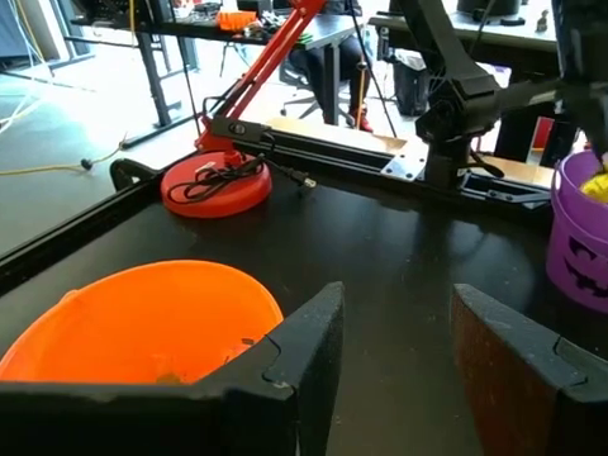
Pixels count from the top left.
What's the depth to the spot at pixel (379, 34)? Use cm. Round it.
The spot at pixel (379, 34) sits about 97 cm away.

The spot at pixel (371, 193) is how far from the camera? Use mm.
574 mm from the camera.

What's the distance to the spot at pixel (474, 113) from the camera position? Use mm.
I'd estimate 452 mm.

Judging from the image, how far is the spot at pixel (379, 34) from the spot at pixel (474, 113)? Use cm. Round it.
Just about 61 cm.

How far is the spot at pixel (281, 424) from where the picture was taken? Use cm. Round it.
6 cm, roughly.

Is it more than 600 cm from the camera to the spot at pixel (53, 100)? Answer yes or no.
No.

